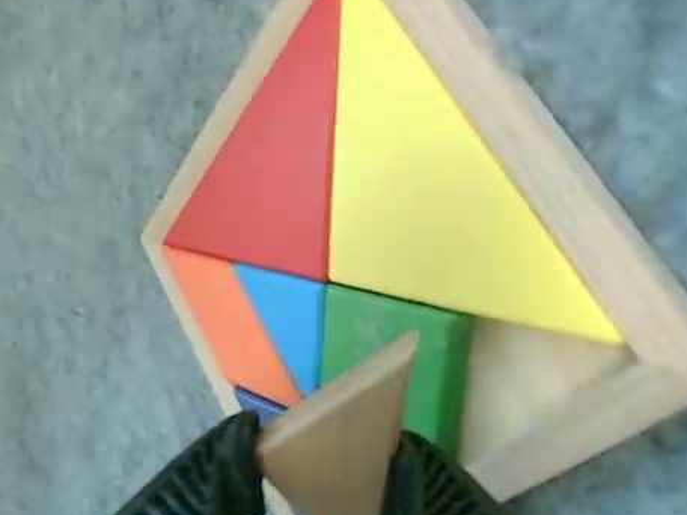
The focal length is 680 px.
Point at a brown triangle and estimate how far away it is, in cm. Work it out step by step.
Location: (344, 423)
Opposite edges: (261, 434), (389, 459)
Apparent size = √((389 - 261)² + (459 - 434)²) = 130 px
Actual size ≈ 2.2 cm
Depth = focal length · actual size / apparent size = 680 · 2.2 / 130 = 11.5 cm
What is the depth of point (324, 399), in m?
0.113
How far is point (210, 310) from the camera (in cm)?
19.3
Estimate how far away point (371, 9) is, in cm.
14.0
